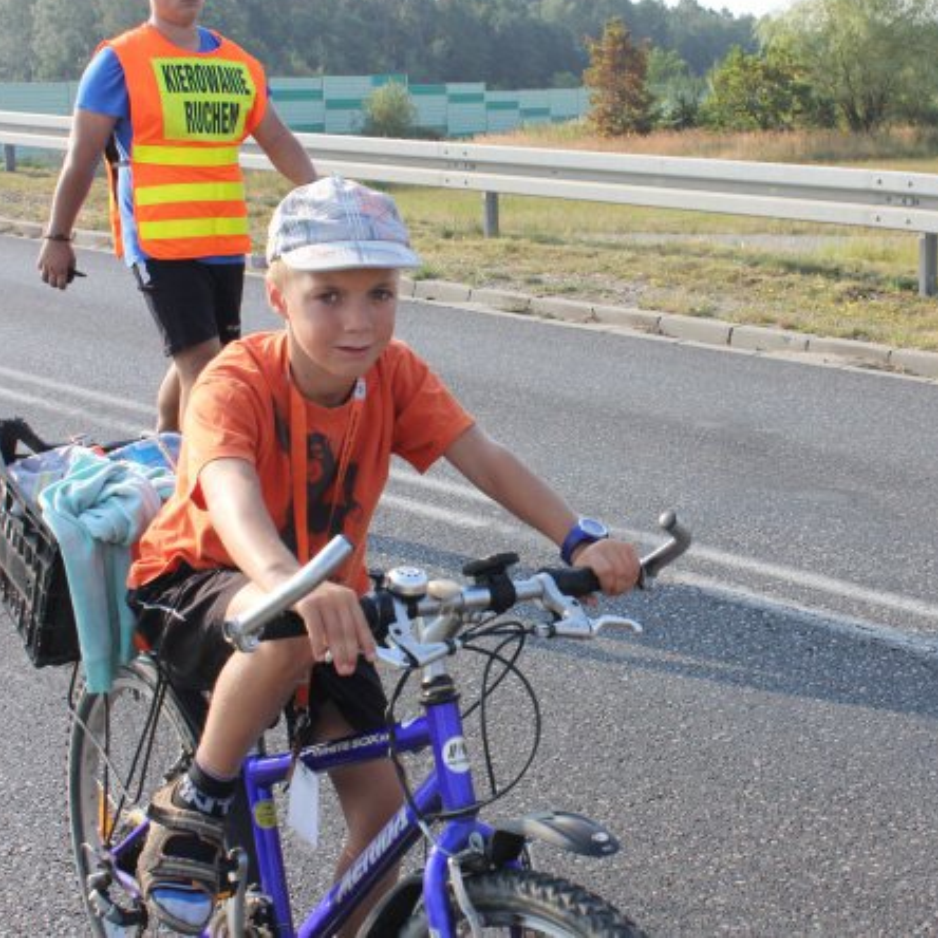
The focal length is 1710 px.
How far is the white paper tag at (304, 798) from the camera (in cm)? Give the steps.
Opposite edges: (301, 759), (301, 841)
Real size ≈ 13.0 cm
Size in the image = 841 - 759 = 82 px
Depth = focal length × real size / size in the image = 1710 × 13.0 / 82 = 271.1 cm
